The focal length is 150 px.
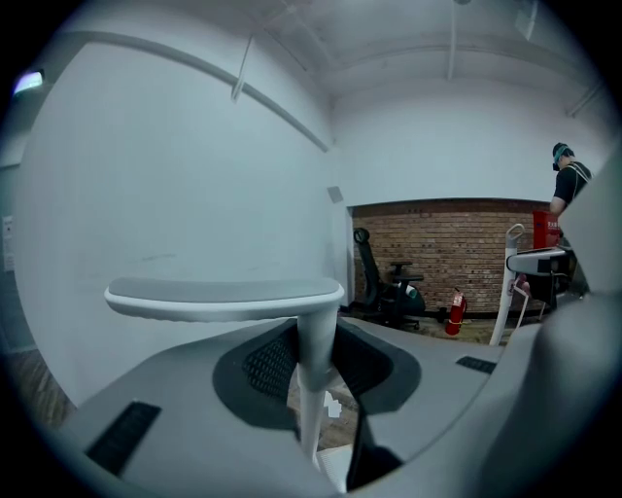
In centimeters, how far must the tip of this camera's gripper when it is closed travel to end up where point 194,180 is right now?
78.7

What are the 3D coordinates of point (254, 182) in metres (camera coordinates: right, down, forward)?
(-0.357, -0.409, 0.828)

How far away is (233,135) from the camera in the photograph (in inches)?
26.08

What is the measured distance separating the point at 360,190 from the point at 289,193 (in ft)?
3.151

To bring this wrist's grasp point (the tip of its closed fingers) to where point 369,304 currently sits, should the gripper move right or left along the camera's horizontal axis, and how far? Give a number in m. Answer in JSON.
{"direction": "right", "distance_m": 0.523}

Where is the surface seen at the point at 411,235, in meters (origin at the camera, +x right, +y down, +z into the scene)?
(1.185, -0.151, 1.548)

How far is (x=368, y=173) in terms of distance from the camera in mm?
1560

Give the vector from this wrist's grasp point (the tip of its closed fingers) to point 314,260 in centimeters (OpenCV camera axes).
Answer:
(1.7, 6.3, 134.2)

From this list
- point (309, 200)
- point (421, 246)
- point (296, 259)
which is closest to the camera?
point (296, 259)

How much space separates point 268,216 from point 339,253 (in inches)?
44.79

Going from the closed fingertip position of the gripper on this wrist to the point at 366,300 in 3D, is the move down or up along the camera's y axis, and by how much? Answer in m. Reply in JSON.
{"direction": "down", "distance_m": 0.437}

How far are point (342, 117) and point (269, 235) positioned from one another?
1.930 m

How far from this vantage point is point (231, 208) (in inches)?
28.38

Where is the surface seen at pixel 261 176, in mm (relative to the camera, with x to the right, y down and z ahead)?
(-326, -471, 875)

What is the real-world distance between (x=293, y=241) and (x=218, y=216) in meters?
0.629

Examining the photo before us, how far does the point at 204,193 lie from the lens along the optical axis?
1.920 feet

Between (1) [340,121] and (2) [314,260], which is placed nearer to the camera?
(2) [314,260]

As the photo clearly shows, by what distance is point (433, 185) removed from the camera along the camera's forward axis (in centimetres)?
125.0

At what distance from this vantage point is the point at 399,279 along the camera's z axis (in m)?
1.063

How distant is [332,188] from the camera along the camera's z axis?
162.5 cm

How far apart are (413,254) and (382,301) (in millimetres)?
803

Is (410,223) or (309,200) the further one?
(410,223)

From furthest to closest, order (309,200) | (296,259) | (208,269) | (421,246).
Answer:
1. (421,246)
2. (309,200)
3. (296,259)
4. (208,269)

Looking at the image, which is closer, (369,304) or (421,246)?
(369,304)

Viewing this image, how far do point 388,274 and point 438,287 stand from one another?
25.71 inches

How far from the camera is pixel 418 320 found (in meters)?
1.408

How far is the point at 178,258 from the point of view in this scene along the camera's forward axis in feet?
1.651
